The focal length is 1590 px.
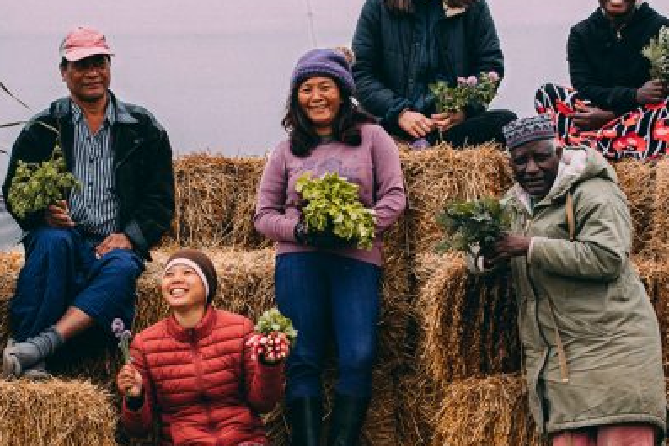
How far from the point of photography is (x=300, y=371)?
6.65 m

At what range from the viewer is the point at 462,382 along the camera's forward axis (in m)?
6.56

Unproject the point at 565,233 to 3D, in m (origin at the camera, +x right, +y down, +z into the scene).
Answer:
(0.92, 0.04, 6.37)

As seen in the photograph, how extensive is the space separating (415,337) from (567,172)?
44.1 inches

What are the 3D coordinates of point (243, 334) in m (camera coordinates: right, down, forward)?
(-0.37, 0.45, 6.42)

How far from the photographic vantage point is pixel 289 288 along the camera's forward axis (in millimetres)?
6743

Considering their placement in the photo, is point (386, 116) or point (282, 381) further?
point (386, 116)

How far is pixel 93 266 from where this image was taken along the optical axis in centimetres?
684

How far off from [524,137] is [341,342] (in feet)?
3.79

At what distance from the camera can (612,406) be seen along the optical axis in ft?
20.2

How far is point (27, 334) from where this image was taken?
6652 mm

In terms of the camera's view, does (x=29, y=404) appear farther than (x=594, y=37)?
No

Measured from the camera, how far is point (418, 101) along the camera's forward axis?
25.1ft

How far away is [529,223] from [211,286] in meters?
1.32

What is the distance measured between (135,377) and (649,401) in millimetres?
2006

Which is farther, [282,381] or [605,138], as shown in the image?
[605,138]

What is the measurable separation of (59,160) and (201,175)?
1160mm

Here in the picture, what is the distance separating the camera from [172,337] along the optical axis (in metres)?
6.40

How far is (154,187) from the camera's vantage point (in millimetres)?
7211

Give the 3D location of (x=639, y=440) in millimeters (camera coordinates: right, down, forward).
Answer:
(1183, 844, 6209)

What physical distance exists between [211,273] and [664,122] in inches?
94.6
